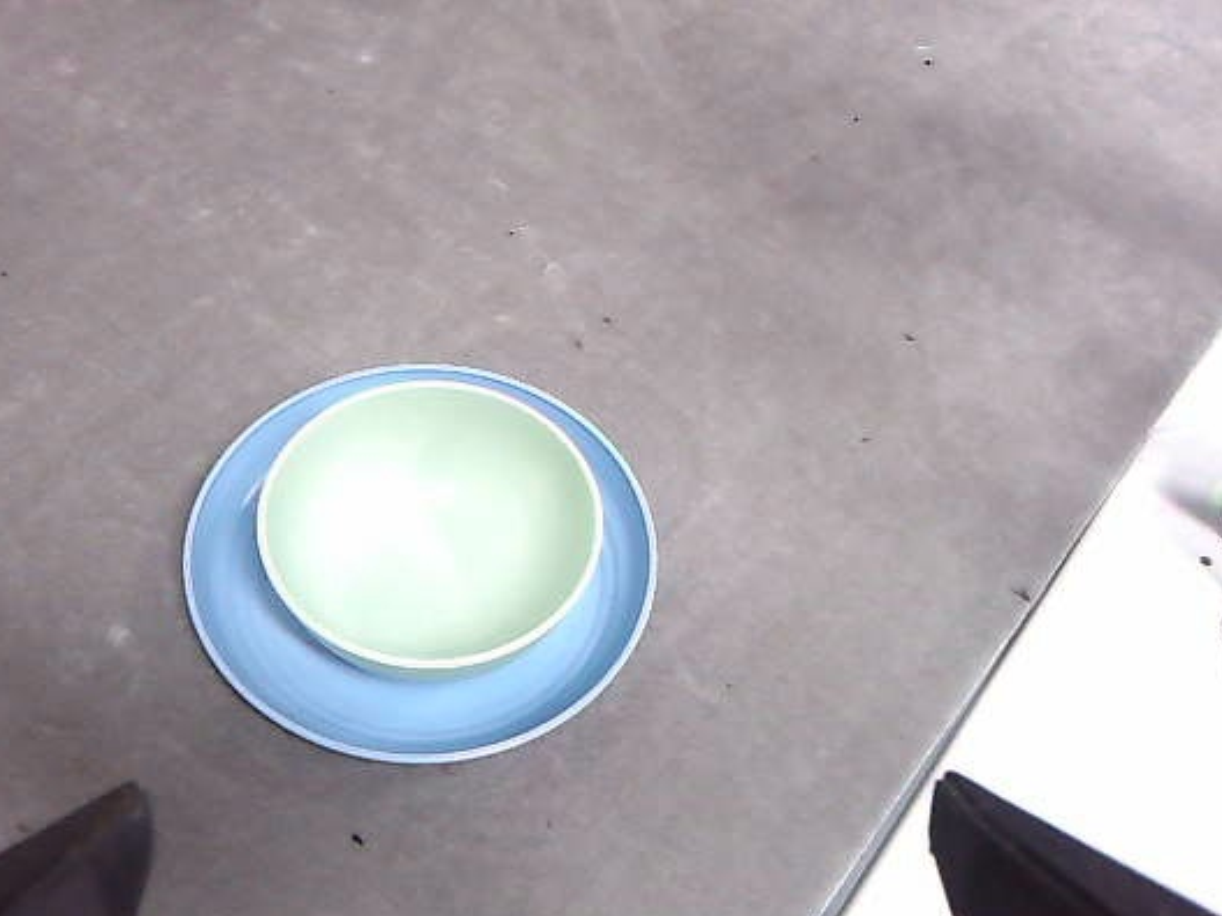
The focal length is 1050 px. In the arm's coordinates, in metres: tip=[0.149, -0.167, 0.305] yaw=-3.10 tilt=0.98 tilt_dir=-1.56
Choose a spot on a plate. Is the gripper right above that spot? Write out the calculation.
Plate: pixel (615, 622)
Where the gripper would land: below the image
Offset right in the image ≈ 0.041 m
Offset up in the image ≈ 0.193 m
Image right, in the arm's axes = (cos(yaw), sin(yaw)) = (cos(-3.10), sin(-3.10)) = (-0.999, -0.042)
Image up, in the arm's axes = (-sin(yaw), cos(yaw)) = (0.042, -0.999)
Move = offset right × image right + offset up × image up = 0.041 × (-0.999, -0.042) + 0.193 × (0.042, -0.999) = (-0.033, -0.195) m
New position = tip + move = (0.149, -0.167) + (-0.033, -0.195) = (0.116, -0.362) m
Distance to move = √((-0.033)² + (-0.195)²) = 0.198 m
Lined up (within 0.02 m)? 0.198 ≥ 0.02, so no
